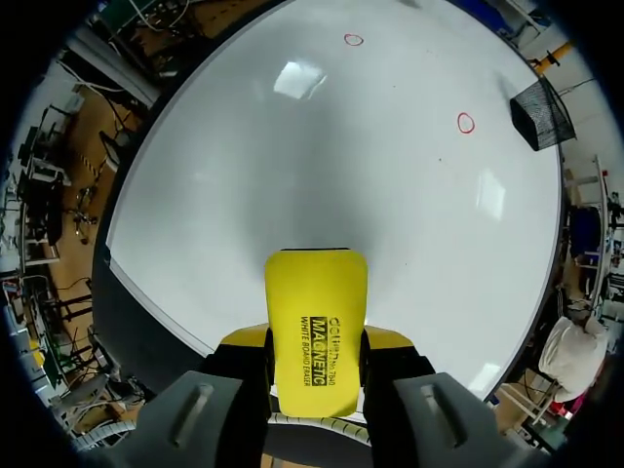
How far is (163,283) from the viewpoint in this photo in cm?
15.8

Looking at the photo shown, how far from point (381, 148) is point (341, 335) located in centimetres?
14.8

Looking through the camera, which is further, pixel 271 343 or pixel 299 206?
pixel 299 206

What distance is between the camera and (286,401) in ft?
0.29

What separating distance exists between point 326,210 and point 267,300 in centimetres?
9.1

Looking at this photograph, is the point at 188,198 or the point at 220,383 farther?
the point at 188,198

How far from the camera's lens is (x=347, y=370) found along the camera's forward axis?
0.288 feet

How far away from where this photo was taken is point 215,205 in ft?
0.52

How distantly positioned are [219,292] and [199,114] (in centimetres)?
17.8

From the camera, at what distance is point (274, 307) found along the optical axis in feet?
0.29

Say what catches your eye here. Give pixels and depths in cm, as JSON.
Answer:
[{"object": "eraser", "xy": [317, 323], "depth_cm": 8.8}]

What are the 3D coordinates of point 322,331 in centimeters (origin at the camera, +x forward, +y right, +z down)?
(8.8, 0.2, 4.3)

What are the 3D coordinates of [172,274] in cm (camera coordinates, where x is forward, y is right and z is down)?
(15.8, -13.8, 3.4)

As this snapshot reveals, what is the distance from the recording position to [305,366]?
87 millimetres

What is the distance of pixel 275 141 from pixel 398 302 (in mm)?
171

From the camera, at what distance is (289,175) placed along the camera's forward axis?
158 mm

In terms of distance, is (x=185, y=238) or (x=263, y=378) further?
(x=185, y=238)

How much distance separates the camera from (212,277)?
159 mm
